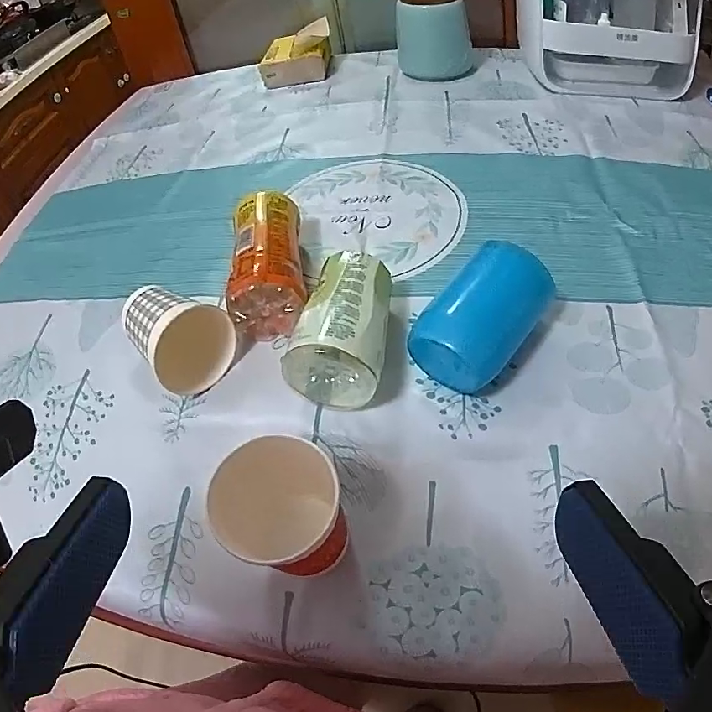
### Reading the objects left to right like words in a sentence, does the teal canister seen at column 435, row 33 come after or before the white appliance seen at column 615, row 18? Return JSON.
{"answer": "before"}

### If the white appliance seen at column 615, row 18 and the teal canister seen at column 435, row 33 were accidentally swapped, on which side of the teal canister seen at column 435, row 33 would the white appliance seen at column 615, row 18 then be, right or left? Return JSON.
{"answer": "left"}

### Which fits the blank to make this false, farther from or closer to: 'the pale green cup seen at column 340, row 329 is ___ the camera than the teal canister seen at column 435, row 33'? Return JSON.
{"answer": "farther from"}

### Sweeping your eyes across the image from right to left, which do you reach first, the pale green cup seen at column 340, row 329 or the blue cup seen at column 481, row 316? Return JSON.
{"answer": "the blue cup"}

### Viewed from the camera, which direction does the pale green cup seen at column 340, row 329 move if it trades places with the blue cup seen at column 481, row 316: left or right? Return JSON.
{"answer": "right"}

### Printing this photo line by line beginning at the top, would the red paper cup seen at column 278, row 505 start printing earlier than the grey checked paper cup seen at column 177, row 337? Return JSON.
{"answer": "no"}

